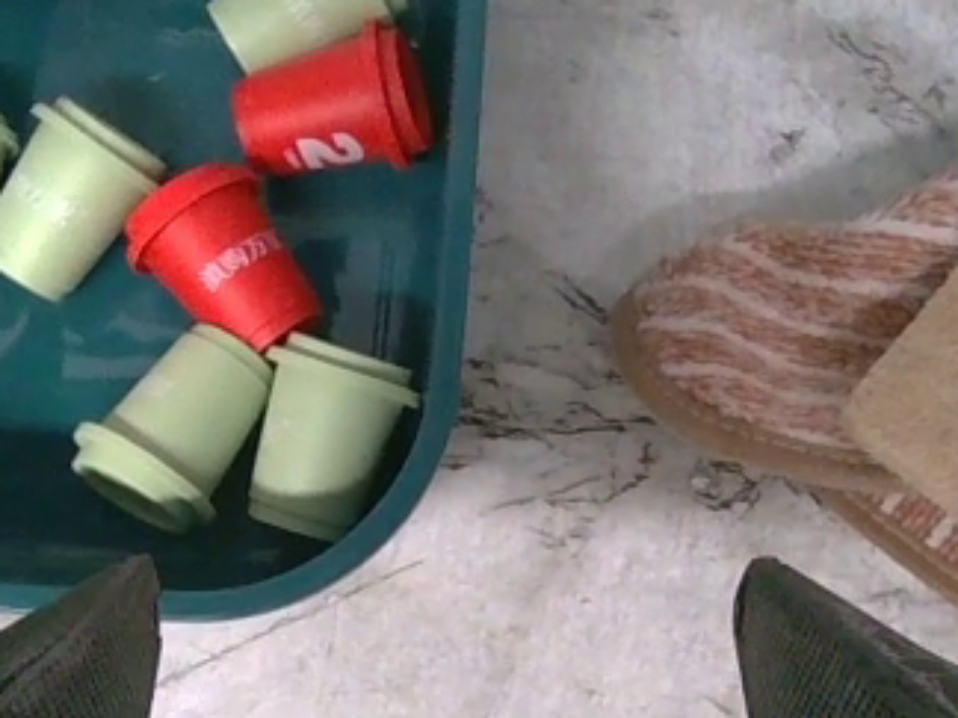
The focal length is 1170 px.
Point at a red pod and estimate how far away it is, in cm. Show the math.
Position in the image: (205, 237)
Edge pixels: (175, 182), (260, 351)
Apparent size = sqrt((260 - 175)^2 + (351 - 182)^2) = 189 px
Real size ≈ 4.4 cm
Distance = focal length * real size / apparent size = 1170 * 4.4 / 189 = 27.2 cm
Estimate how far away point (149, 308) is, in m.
0.295
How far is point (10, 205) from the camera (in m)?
0.276
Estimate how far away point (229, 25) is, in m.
0.287
